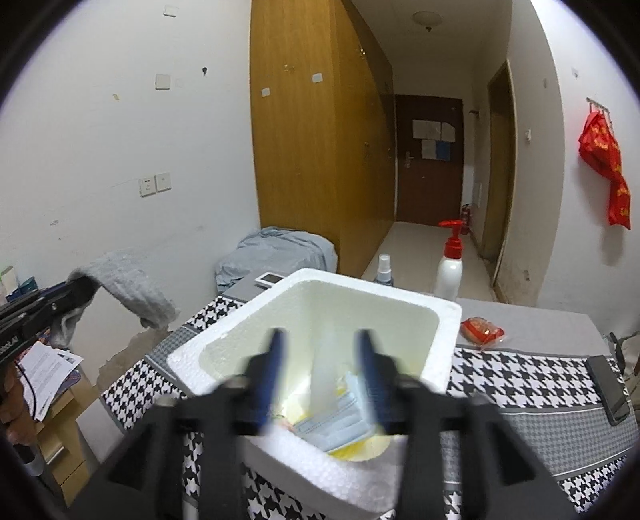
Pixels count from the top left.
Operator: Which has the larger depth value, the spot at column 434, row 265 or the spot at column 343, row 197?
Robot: the spot at column 434, row 265
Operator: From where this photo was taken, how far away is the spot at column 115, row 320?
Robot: 0.78m
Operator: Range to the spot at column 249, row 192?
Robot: 1.51m
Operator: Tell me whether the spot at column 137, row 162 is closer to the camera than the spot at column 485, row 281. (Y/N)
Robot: Y
